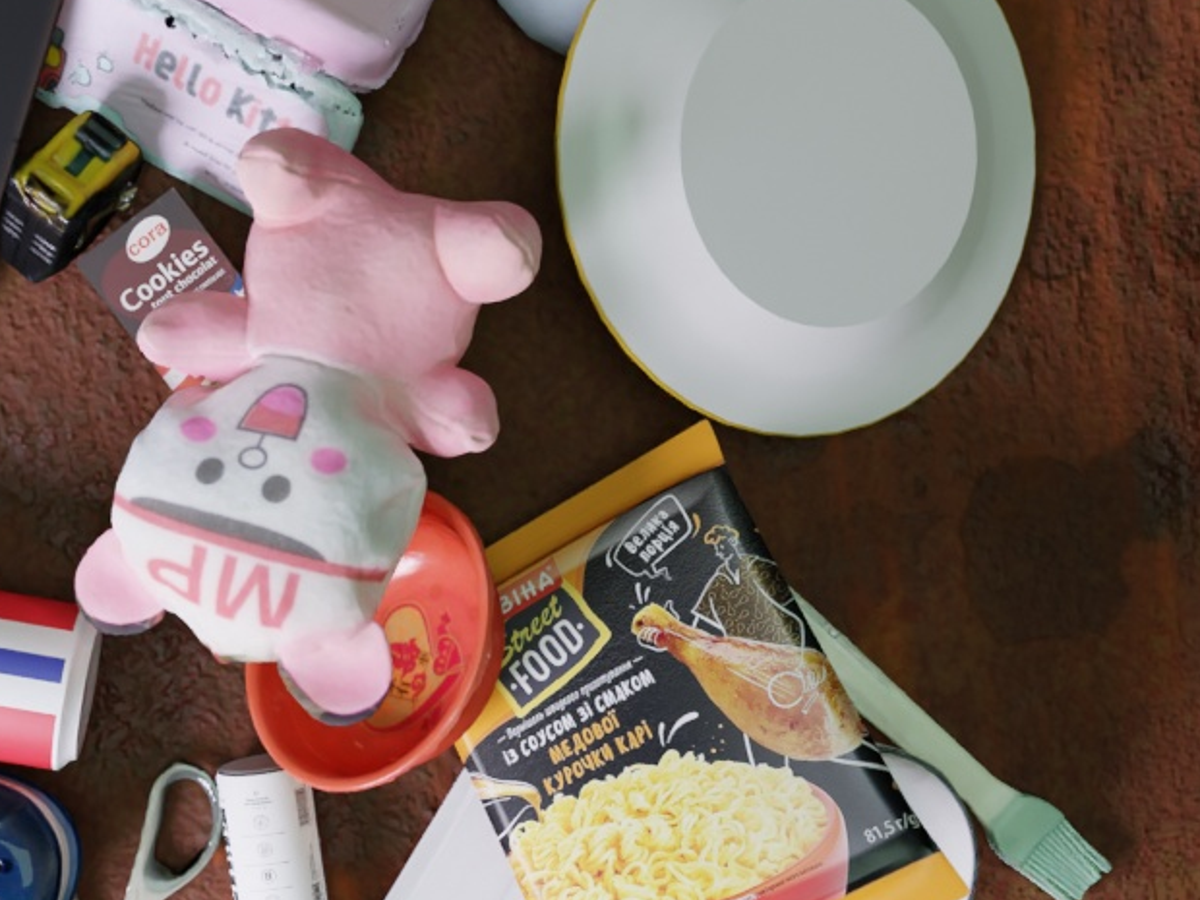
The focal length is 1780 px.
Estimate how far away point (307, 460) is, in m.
0.65
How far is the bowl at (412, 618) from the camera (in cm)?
73.9
